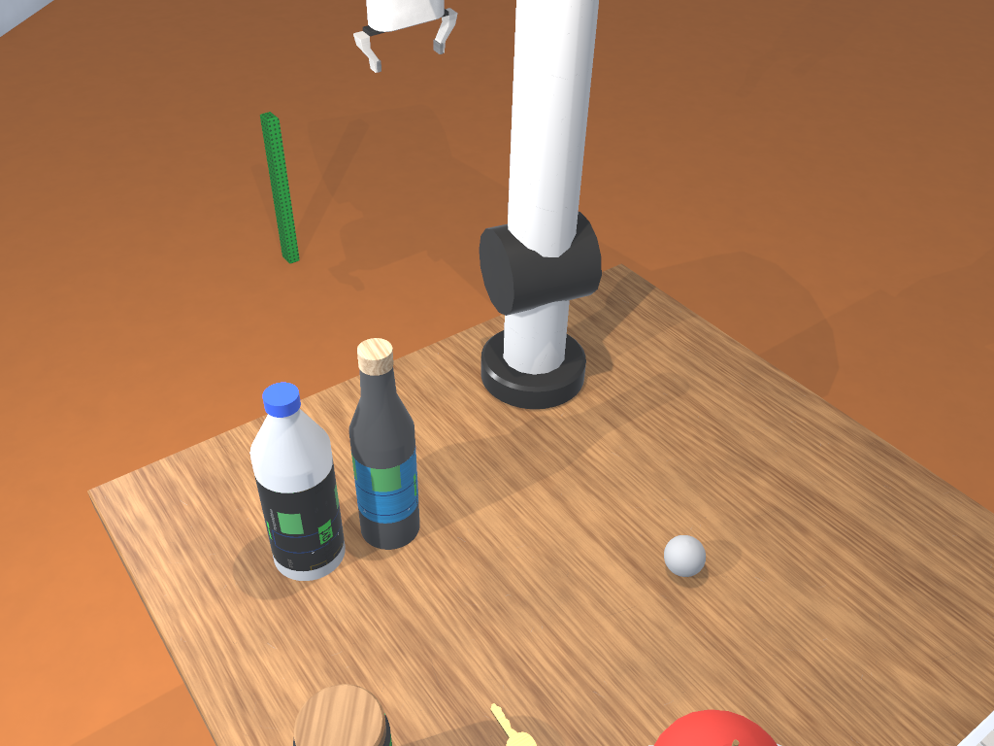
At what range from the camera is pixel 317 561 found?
84.2 centimetres

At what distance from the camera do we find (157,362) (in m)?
2.094

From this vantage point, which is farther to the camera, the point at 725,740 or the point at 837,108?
the point at 837,108

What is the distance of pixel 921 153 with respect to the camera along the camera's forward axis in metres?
3.003

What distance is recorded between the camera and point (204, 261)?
2422mm

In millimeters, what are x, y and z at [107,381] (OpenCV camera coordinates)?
(-891, 19, 2040)

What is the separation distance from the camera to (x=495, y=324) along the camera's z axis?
117.0 centimetres

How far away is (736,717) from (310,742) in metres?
0.325

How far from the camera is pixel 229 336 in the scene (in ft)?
7.134

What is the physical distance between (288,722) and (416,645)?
12.6 centimetres

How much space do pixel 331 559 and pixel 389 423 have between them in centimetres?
16.0

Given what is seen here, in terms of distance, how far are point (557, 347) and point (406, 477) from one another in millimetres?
280

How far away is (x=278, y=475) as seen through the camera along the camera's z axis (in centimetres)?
76.1

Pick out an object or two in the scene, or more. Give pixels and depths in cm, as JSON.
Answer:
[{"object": "ball", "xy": [684, 556], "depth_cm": 84.3}]

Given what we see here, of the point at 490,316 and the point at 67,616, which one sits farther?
the point at 490,316

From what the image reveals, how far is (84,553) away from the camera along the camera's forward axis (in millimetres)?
1668

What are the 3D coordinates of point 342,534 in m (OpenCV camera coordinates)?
(-0.150, 0.156, 0.863)

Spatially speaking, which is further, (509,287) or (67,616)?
(67,616)
